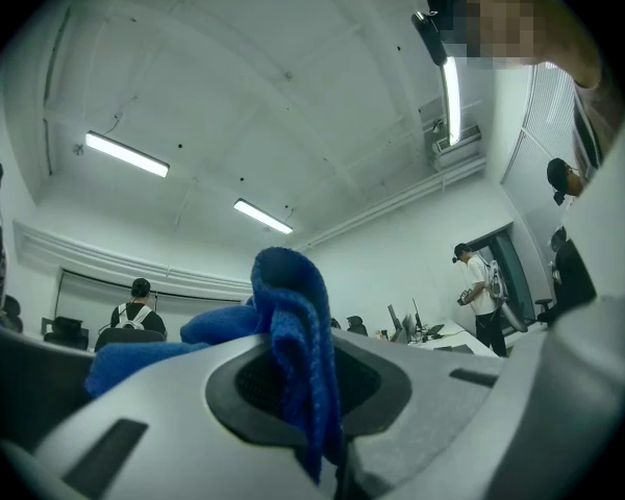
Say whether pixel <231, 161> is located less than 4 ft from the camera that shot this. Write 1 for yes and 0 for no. 0
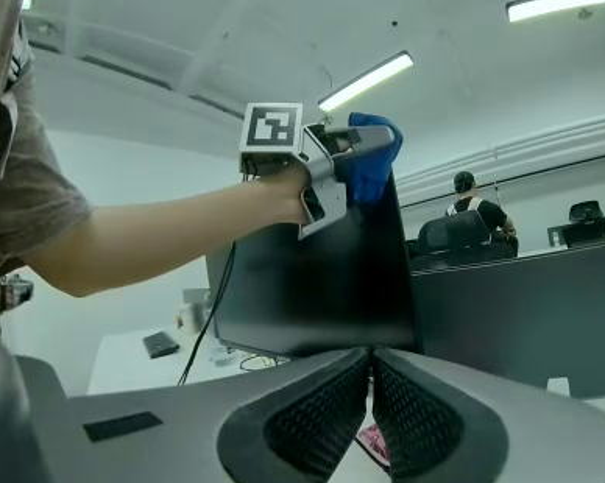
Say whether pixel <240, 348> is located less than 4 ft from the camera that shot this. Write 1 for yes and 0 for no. 1
